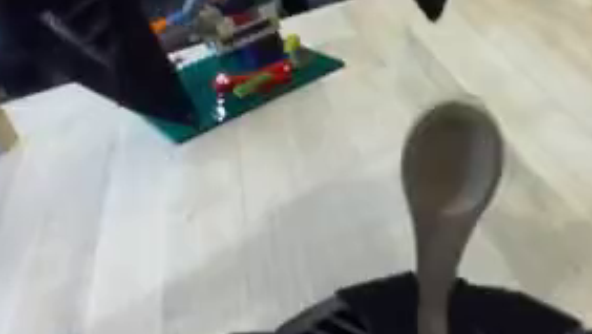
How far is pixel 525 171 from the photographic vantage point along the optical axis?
44.8 cm

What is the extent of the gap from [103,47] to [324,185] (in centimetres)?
27.9

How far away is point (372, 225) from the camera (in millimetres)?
447

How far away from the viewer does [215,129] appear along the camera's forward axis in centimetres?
64.4

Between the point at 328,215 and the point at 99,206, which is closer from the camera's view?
the point at 328,215

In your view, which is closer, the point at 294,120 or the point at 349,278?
the point at 349,278

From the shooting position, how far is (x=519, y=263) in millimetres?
374

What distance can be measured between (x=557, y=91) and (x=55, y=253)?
14.05 inches

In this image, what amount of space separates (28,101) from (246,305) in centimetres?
51.0

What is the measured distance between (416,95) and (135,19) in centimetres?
37.0

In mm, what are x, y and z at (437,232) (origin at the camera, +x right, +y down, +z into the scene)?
(31, 14, 167)

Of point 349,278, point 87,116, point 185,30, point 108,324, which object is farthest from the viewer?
point 87,116

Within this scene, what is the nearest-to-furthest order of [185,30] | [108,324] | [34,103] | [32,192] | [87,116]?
[108,324], [32,192], [185,30], [87,116], [34,103]

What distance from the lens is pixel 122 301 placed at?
0.460 metres

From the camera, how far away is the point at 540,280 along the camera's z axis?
1.175 feet

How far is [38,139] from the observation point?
0.741 m

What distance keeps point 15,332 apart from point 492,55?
0.394m

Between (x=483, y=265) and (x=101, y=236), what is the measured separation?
0.273 metres

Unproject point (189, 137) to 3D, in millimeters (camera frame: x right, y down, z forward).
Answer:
(-82, -22, 641)

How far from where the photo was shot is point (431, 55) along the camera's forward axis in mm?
647

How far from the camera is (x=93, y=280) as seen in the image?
1.616ft

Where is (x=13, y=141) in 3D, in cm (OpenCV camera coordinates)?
(-24.9, -2.1, 74.8)

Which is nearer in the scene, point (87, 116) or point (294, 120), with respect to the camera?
point (294, 120)
